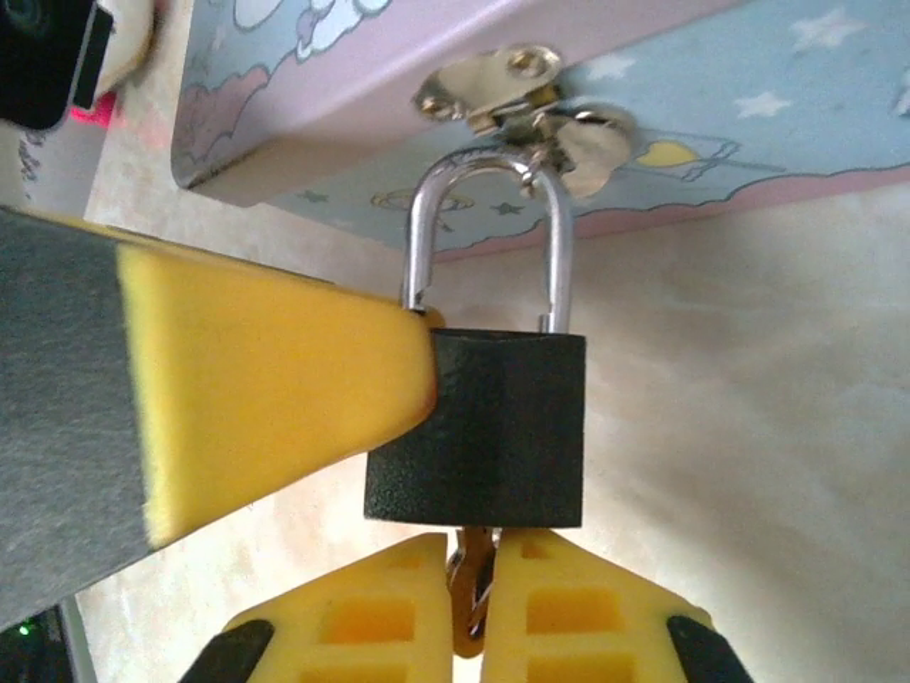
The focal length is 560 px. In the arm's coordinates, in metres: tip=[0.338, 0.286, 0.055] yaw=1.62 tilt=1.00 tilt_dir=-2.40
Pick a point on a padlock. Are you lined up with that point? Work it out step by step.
Padlock: pixel (484, 427)
Going straight down, the gripper lands at: (459, 558)
Error right in the picture ≈ 0.014 m
Error up in the picture ≈ 0.019 m
Picture right, in the arm's axes = (cos(yaw), sin(yaw)) = (cos(1.62), sin(1.62)) = (-0.049, 0.999)
Picture up, in the arm's axes = (-sin(yaw), cos(yaw)) = (-0.999, -0.049)
Move = error right * picture right + error up * picture up = 0.014 * (-0.049, 0.999) + 0.019 * (-0.999, -0.049) = (-0.020, 0.013) m
Goal = tip + move = (0.338, 0.286) + (-0.020, 0.013) = (0.318, 0.299) m
Length of the move = sqrt((-0.020)^2 + 0.013^2) = 0.024 m
Lined up (within 0.02 m)? 0.024 >= 0.02, so no
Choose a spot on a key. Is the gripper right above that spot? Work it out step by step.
Key: pixel (469, 595)
Going straight down, the gripper lands at: (459, 558)
Error right in the picture ≈ 0.016 m
Error up in the picture ≈ -0.003 m
Picture right, in the arm's axes = (cos(yaw), sin(yaw)) = (cos(1.62), sin(1.62)) = (-0.049, 0.999)
Picture up, in the arm's axes = (-sin(yaw), cos(yaw)) = (-0.999, -0.049)
Move = error right * picture right + error up * picture up = 0.016 * (-0.049, 0.999) + (-0.003) * (-0.999, -0.049) = (0.002, 0.016) m
Goal = tip + move = (0.338, 0.286) + (0.002, 0.016) = (0.340, 0.302) m
Length of the move = sqrt(0.002^2 + 0.016^2) = 0.016 m
Lined up (within 0.02 m)? 0.016 < 0.02, so yes
